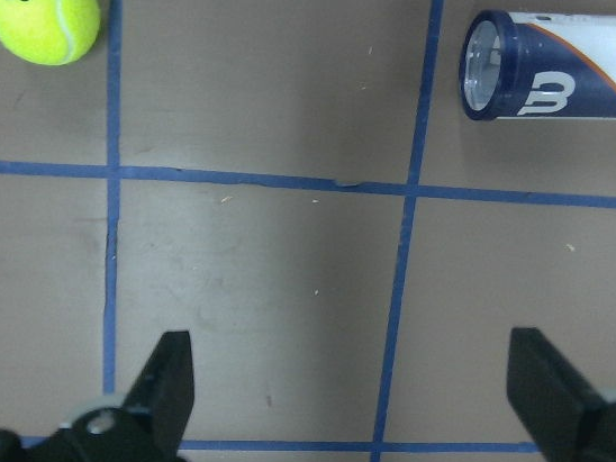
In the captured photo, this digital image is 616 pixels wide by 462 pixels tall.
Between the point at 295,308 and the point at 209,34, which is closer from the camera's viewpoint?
the point at 209,34

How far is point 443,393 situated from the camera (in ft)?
1.586

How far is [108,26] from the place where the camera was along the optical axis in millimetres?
385

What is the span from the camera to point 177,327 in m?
0.447

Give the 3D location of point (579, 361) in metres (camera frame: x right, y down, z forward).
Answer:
(0.251, 0.120, 0.487)

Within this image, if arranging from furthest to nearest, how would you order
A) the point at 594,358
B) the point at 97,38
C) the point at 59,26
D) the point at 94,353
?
the point at 594,358
the point at 94,353
the point at 97,38
the point at 59,26

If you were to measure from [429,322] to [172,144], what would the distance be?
26.5cm

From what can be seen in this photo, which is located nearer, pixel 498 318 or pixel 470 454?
pixel 498 318

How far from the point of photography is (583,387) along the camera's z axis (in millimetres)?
112

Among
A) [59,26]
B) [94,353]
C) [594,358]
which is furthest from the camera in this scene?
[594,358]

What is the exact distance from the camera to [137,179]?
0.414m

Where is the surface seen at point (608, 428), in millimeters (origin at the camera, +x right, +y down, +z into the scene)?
(55, 36, 97)

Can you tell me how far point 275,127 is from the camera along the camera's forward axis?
0.412 meters

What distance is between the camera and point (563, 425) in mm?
113

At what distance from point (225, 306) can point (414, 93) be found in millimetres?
233

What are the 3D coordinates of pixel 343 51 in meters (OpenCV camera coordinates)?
(0.027, -0.139, 0.402)

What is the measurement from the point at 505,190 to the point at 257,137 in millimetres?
211

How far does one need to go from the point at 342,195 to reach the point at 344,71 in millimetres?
98

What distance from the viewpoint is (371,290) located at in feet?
1.486

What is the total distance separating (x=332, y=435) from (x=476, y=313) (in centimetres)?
17.1

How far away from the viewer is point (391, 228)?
1.446 feet

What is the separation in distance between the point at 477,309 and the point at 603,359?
136 millimetres

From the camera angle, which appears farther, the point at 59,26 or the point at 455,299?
the point at 455,299
